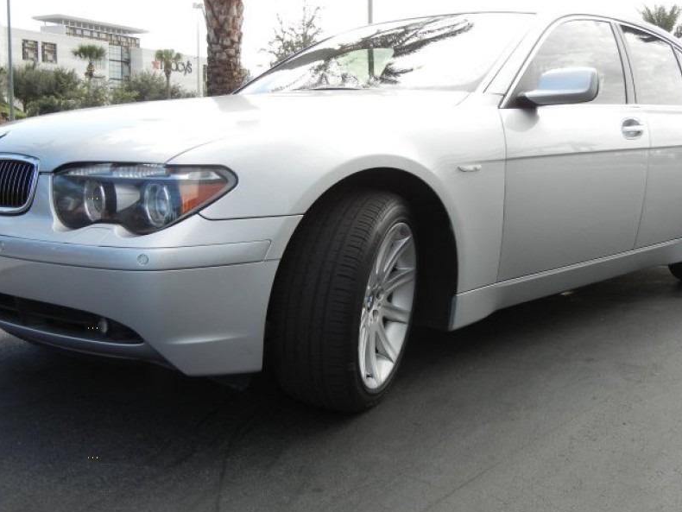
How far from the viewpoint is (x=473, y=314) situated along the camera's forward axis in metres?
3.15

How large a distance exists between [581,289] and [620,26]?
5.43 ft

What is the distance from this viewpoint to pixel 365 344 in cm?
276

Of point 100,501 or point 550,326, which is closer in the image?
point 100,501

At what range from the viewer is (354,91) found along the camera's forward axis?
10.9 ft

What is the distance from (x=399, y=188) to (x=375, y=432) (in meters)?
0.89

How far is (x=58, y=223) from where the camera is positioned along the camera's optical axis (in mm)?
2396

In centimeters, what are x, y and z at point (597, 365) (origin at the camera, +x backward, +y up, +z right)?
(-349, -49, 115)

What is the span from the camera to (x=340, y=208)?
2627 millimetres

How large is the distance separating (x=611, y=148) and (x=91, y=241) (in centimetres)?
244

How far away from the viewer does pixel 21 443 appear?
8.70ft

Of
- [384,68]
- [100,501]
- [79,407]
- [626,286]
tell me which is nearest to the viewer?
[100,501]

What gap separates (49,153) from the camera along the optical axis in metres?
2.51

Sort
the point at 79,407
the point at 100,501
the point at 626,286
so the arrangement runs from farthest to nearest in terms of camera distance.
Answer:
the point at 626,286 → the point at 79,407 → the point at 100,501

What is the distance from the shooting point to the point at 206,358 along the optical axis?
2.35 meters

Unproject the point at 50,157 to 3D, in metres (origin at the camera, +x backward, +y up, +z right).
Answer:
(-2.49, 0.31, -0.93)

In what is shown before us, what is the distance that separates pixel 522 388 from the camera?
320 centimetres

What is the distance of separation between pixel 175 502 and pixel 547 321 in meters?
2.49

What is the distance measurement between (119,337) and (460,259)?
132 centimetres

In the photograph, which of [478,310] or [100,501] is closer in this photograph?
[100,501]

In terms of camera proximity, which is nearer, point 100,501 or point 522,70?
point 100,501

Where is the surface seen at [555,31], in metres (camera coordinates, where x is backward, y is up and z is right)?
(-3.63, 1.06, 1.02)

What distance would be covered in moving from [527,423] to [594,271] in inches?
46.4
